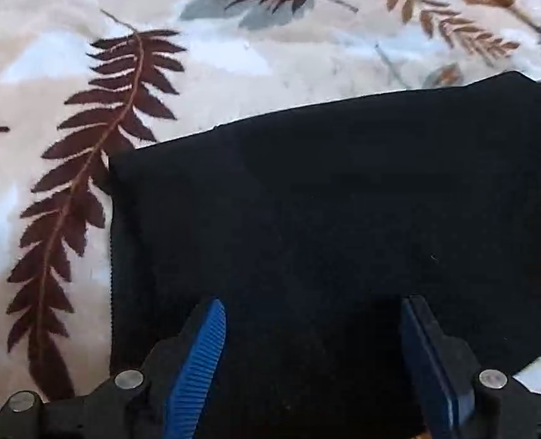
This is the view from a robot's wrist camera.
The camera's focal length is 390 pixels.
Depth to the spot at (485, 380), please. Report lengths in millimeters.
69 mm
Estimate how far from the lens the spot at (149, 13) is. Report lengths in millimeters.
233 mm
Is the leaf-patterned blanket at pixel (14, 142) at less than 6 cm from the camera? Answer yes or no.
No
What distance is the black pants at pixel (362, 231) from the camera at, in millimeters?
145 mm
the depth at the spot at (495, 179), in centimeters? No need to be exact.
16 cm
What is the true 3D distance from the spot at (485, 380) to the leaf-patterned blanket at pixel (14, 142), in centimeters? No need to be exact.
19 cm
